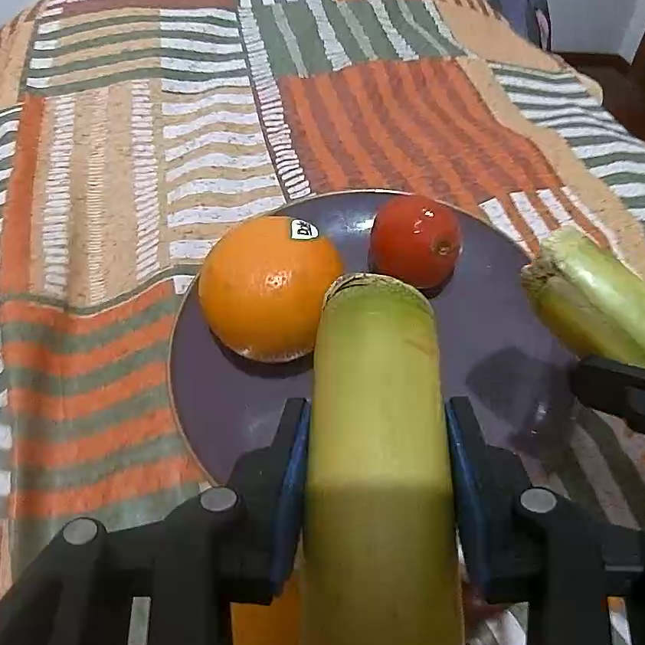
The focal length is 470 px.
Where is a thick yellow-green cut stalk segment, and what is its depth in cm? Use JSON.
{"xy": [381, 486], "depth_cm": 8.4}
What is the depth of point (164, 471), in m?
0.18
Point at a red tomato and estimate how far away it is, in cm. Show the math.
Position in the image: (415, 241)
Edge pixels: (373, 222), (457, 261)
Size in pixels = √((457 − 373)² + (261 − 222)²) = 93 px
Real size ≈ 4.5 cm
Distance = focal length × real size / size in pixels = 470 × 4.5 / 93 = 22.7 cm
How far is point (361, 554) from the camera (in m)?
0.08
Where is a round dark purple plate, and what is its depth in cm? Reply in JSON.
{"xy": [502, 319], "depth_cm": 23.7}
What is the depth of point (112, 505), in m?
0.17
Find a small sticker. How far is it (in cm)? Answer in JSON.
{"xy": [305, 230], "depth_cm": 20.1}
